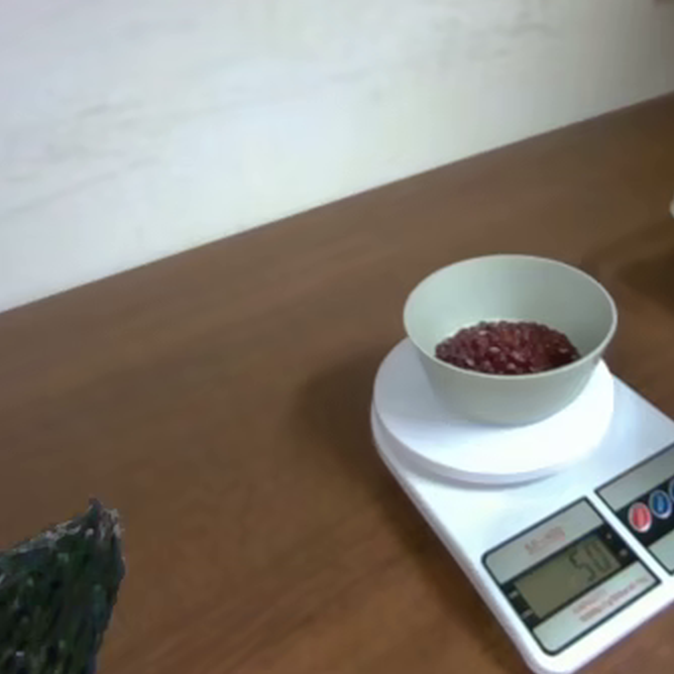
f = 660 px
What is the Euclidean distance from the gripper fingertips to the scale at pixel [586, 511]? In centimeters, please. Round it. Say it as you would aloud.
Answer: twenty-six centimetres
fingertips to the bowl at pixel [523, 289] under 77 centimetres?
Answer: yes
